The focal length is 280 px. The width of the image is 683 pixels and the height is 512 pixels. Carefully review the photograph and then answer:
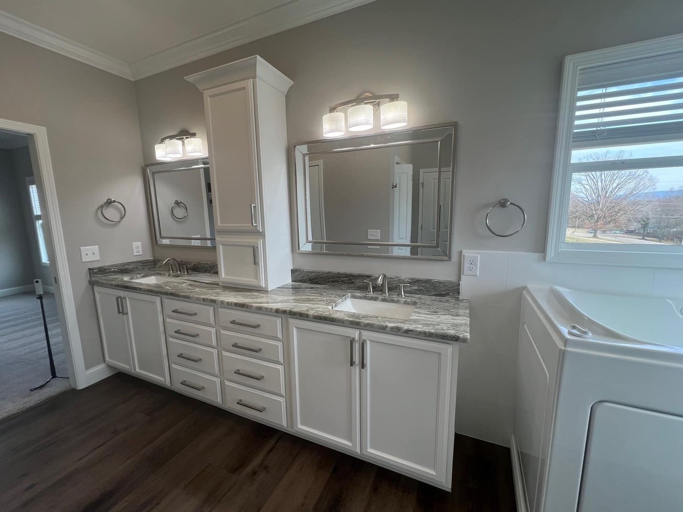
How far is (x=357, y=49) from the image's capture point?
5.75 ft

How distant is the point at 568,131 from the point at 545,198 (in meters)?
0.33

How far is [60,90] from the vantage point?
7.09 ft

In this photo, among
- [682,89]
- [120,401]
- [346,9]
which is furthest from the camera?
[120,401]

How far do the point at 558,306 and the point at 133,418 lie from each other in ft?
8.95

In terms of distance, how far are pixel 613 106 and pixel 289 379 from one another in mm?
2197

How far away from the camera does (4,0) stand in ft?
5.60

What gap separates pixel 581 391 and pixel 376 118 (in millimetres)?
1668

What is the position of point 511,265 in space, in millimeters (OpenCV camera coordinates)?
(958, 56, 1557)

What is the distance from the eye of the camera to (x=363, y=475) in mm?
1512

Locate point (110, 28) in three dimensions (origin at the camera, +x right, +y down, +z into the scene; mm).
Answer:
(-1683, -1659, 2008)

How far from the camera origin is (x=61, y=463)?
162cm

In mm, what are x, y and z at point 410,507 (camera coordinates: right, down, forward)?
(334, 1226, 1344)

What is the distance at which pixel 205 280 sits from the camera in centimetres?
227

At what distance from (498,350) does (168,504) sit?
1934 millimetres

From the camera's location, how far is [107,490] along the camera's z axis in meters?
1.46

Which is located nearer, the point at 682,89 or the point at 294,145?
the point at 682,89

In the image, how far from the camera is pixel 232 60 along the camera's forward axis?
219 centimetres

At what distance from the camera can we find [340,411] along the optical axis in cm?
152

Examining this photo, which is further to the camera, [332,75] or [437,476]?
[332,75]

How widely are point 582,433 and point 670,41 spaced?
166 cm

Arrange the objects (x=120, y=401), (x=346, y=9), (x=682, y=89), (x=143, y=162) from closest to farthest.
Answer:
1. (x=682, y=89)
2. (x=346, y=9)
3. (x=120, y=401)
4. (x=143, y=162)

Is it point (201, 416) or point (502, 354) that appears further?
point (201, 416)
